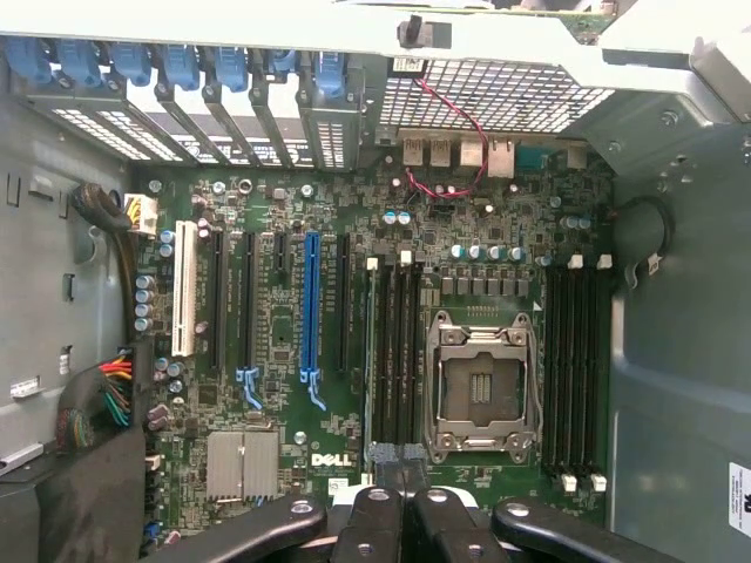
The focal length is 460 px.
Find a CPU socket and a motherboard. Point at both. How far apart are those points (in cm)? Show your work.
CPU socket: pixel (481, 407), depth ~ 31.6 cm
Motherboard: pixel (337, 316), depth ~ 30.7 cm
Gap in the image plane ~ 11.7 cm
Depth gap = 31.6 - 30.7 = 0.9 cm
Total distance = sqrt(gap in the image plane**2 + depth gap**2) = sqrt(11.7**2 + 0.9**2) = 11.7 cm
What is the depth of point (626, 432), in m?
0.306
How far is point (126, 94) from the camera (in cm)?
20.1
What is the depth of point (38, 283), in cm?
22.3
